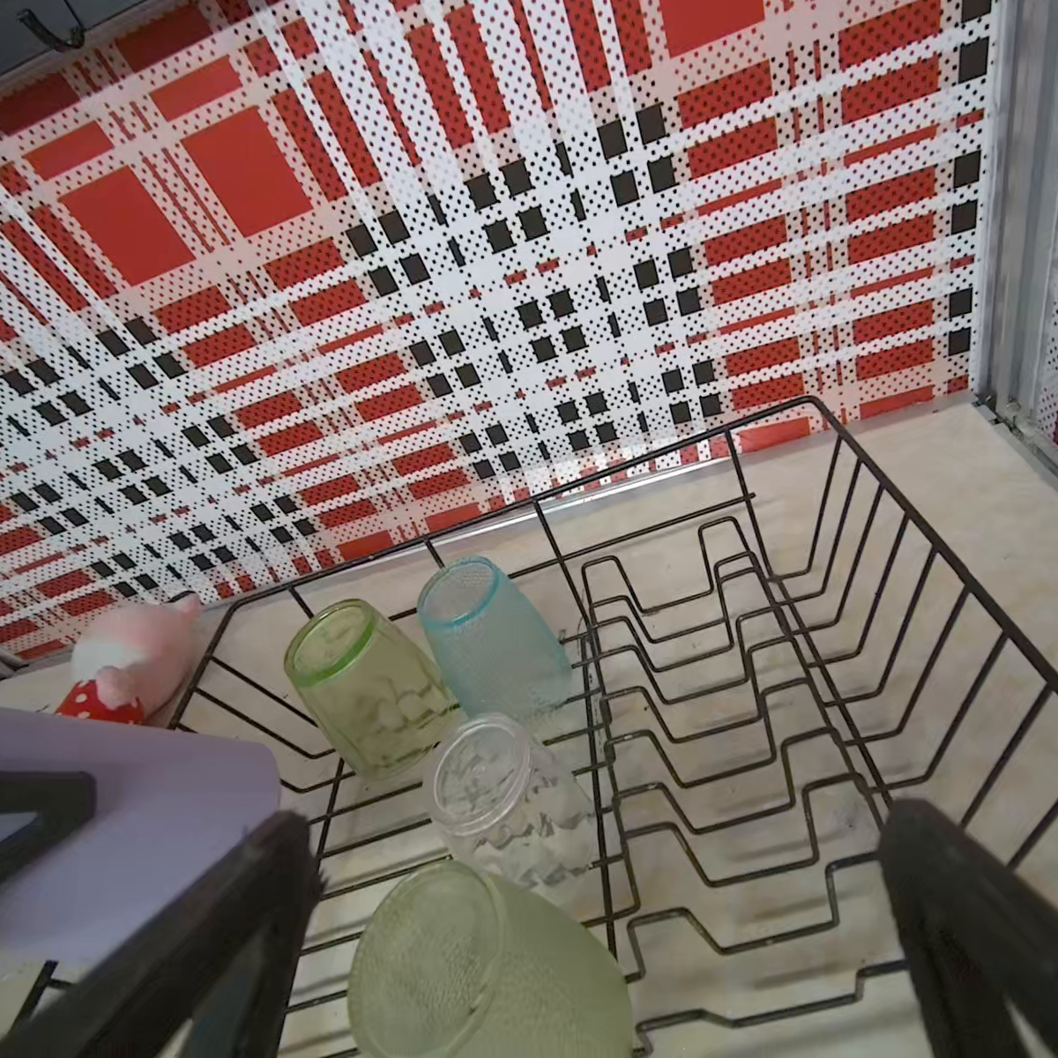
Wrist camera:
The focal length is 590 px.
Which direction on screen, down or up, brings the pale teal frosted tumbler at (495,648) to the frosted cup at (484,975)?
down
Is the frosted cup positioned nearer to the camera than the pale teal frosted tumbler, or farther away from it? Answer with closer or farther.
closer
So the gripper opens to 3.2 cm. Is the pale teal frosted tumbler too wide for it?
yep
